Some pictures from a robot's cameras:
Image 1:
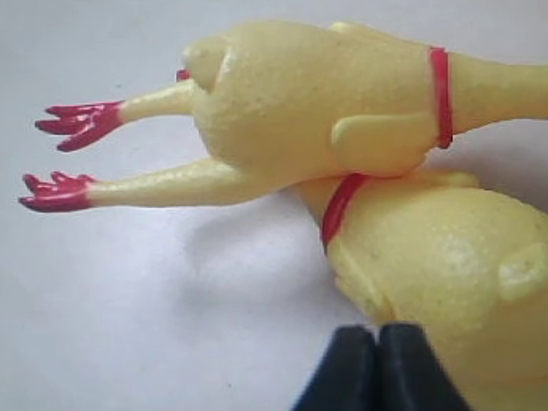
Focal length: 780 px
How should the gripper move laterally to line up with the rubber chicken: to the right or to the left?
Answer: Right.
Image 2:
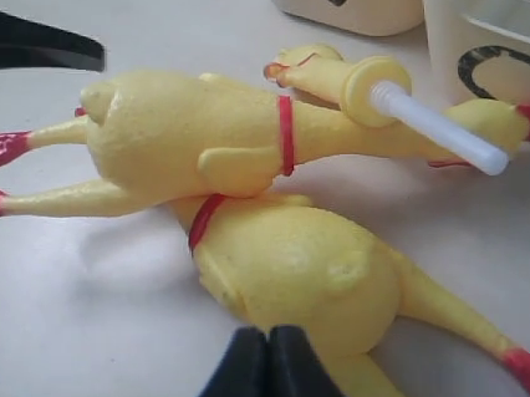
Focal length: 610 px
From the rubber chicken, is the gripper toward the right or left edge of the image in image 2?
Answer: Right.
